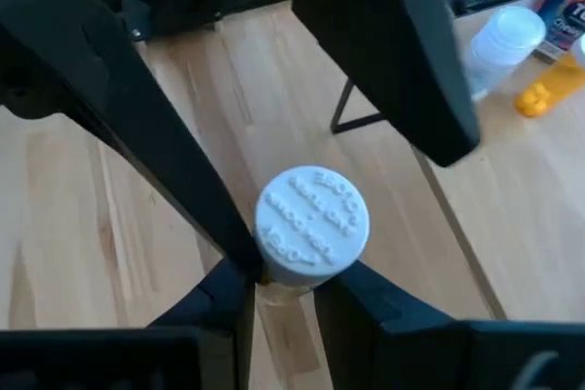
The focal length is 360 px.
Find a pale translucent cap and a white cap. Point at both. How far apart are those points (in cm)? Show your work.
Pale translucent cap: pixel (507, 39), depth ≈ 21.4 cm
White cap: pixel (313, 220), depth ≈ 7.6 cm
Difference across the image ≈ 17.5 cm
Depth difference = 21.4 - 7.6 = 13.8 cm
Total distance = sqrt(difference across the image^2 + depth difference^2) = sqrt(17.5^2 + 13.8^2) = 22.3 cm
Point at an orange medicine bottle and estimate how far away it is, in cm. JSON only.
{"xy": [568, 74], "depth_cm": 22.4}
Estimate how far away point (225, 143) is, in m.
0.42
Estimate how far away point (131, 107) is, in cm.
8.2
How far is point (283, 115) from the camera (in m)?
0.43
